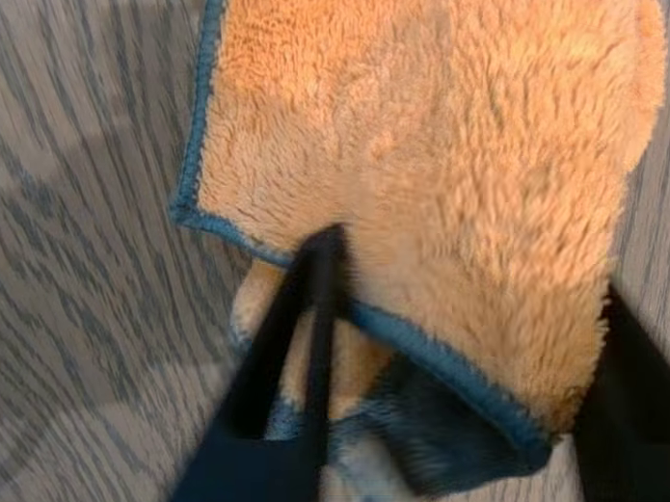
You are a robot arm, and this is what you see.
The spot at (55, 403) and the spot at (199, 223): which one is nearer to the camera? Return JSON.
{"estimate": "spot at (199, 223)"}

The spot at (312, 79) is how far from the camera? (in inches) Round it. Return JSON.
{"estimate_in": 5}

How far would I have to move to get from the spot at (312, 79) to the spot at (173, 316) in a straight line? (in inches) Round it. Return JSON.
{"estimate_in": 4}

Straight-line distance, the spot at (168, 353) to the spot at (199, 223)? (in inches) Round it. Return JSON.
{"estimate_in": 2}

Give me the range from the camera to the spot at (168, 353). (in inches) Round it. Return JSON.
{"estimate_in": 8}

